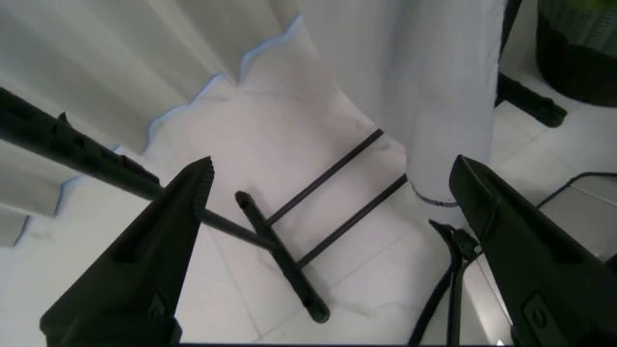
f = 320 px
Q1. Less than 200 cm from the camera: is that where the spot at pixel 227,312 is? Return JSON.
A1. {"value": true}

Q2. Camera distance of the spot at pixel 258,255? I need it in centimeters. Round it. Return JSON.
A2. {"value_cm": 81}

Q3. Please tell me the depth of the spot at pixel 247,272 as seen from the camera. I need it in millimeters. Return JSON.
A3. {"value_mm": 804}

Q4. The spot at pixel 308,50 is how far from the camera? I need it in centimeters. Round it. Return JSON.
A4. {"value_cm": 105}

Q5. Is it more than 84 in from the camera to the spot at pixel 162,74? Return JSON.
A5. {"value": false}

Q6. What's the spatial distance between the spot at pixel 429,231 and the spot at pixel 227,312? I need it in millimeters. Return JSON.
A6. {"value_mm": 529}

